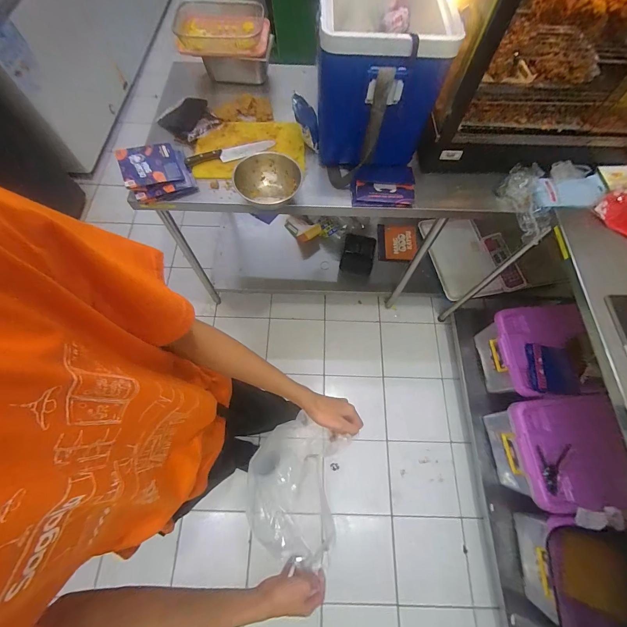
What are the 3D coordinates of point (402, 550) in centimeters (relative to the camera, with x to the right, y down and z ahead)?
(37.8, 100.4, 127.4)

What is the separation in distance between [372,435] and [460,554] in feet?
1.864

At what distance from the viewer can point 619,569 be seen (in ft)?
3.051

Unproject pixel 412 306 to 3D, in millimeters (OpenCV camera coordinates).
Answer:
(516, -35, 1562)

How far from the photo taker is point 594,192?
88.4 cm

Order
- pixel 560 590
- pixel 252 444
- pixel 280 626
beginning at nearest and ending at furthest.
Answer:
pixel 252 444 → pixel 560 590 → pixel 280 626

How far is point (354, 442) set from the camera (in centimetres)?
142.0

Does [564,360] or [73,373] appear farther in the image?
[564,360]

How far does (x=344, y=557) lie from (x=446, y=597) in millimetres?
423

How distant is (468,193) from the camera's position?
942 mm

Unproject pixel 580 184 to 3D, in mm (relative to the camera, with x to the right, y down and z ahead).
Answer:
(795, -386, 897)

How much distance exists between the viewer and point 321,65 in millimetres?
750

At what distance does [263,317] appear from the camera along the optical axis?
5.412 feet

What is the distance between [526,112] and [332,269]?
943mm

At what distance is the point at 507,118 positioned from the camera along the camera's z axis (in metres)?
0.878

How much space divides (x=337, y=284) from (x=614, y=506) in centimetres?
126.8

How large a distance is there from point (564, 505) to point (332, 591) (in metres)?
0.944

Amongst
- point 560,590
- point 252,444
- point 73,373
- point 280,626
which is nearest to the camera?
point 73,373

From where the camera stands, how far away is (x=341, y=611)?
1210 millimetres

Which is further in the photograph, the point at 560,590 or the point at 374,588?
the point at 374,588

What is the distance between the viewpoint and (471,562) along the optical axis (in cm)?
124.5

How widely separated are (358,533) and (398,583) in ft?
0.749

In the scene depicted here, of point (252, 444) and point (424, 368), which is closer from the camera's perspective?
point (252, 444)
